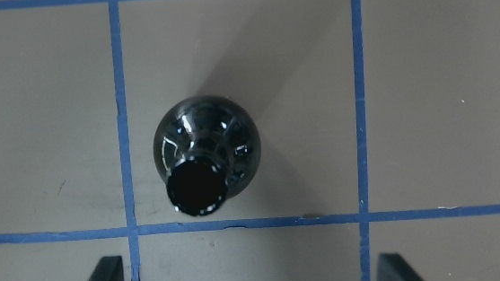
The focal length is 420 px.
1. Does the ray from the fingers go within 5 cm of the bottle seen at (214, 168)?
Yes.
2. How far ahead of your fingertips is the bottle seen at (214, 168), counting only the way the gripper faces? [cm] Just the number.
3
